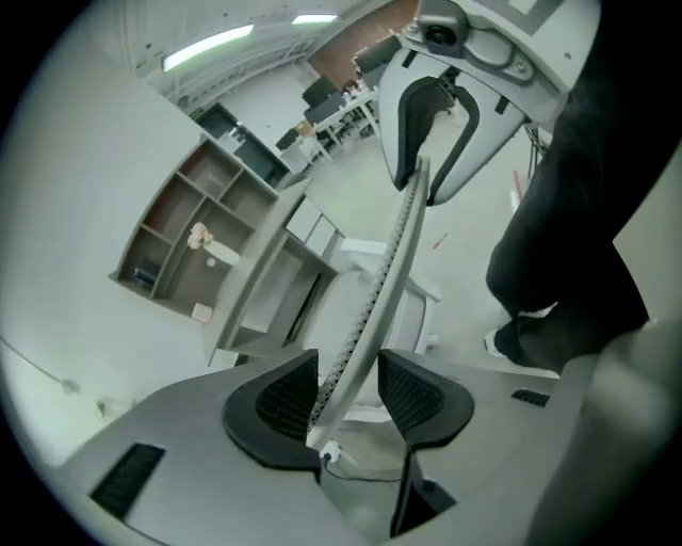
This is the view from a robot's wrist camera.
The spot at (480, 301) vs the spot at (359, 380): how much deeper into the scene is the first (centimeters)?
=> 55.2 cm
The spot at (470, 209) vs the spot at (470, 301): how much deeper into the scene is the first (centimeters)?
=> 18.8 cm
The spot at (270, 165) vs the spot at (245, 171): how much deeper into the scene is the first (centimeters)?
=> 226.0 cm
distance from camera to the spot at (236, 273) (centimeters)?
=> 71.2 cm
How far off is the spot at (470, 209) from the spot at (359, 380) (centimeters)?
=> 123.0 cm
